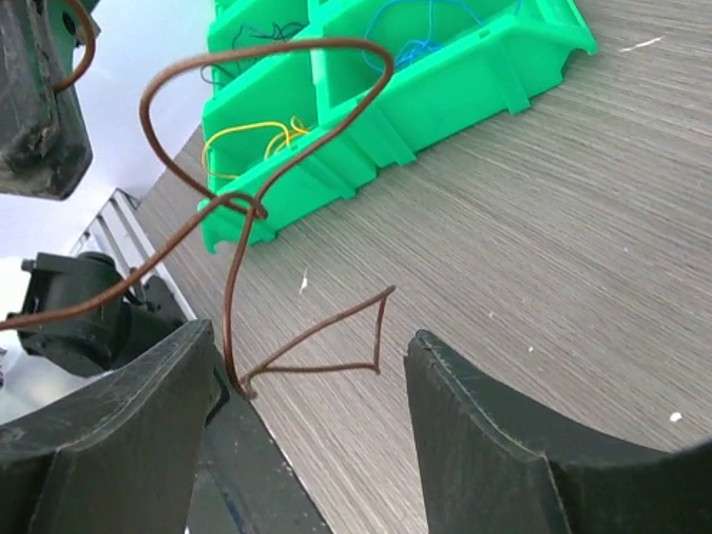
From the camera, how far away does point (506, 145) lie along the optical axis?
1.329 feet

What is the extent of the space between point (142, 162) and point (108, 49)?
0.15 metres

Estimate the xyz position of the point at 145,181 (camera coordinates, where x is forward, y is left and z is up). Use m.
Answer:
(0.742, 0.285, 0.116)

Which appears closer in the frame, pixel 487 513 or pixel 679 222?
pixel 487 513

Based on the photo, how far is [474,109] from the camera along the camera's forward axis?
0.41m

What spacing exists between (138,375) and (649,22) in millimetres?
404

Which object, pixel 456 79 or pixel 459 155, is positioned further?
pixel 459 155

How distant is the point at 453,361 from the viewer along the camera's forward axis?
11.8cm

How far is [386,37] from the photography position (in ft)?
1.52

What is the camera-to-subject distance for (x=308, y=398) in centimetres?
41.5

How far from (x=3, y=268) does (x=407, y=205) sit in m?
0.31

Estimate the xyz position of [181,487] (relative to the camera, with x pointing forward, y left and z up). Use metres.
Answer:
(0.117, 0.037, -0.047)

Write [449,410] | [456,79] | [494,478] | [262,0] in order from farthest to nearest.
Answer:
[262,0] > [456,79] > [449,410] > [494,478]

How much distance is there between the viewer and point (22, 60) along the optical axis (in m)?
0.12

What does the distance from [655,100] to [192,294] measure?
1.370ft

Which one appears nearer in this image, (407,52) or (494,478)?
(494,478)

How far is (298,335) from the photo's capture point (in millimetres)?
446

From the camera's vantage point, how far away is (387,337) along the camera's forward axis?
0.40m

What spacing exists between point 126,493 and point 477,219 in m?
0.34

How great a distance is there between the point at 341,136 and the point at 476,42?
0.11 m

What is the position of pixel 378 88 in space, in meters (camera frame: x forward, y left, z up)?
(0.373, -0.015, 0.118)

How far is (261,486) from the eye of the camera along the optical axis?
1.332ft

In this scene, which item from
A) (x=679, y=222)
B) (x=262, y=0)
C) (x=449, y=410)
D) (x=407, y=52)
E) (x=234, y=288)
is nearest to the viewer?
(x=449, y=410)
